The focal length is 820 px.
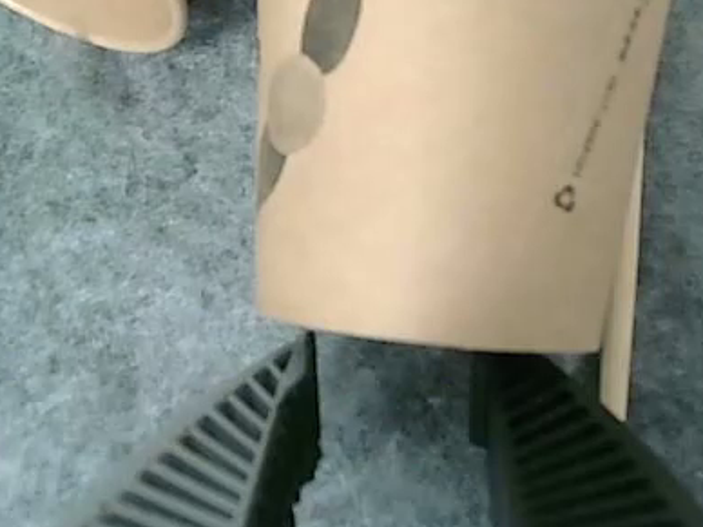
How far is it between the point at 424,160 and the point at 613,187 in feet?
0.079

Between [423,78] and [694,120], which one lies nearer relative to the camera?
[423,78]

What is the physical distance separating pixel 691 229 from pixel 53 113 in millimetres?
111

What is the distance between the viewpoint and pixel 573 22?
0.288 ft

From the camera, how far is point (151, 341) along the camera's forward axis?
14.2cm

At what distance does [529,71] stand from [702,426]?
6.8cm

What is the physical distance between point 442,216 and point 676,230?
0.057m

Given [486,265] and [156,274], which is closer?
[486,265]

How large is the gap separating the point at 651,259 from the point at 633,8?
50 mm

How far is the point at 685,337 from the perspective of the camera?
0.127m

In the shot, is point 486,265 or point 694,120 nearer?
point 486,265

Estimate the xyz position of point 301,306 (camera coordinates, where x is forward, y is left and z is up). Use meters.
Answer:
(0.098, 0.006, -0.005)

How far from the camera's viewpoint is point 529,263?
3.61 inches

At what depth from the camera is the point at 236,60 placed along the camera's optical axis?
144 mm

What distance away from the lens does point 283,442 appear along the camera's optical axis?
103mm

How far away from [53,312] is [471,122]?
9.0cm

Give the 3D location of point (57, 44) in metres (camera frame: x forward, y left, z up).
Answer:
(0.151, 0.054, 0.040)

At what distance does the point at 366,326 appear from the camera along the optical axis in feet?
0.306

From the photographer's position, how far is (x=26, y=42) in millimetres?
152

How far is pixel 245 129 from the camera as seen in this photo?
5.61 inches

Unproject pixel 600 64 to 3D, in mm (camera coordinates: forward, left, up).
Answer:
(90, -28, 22)
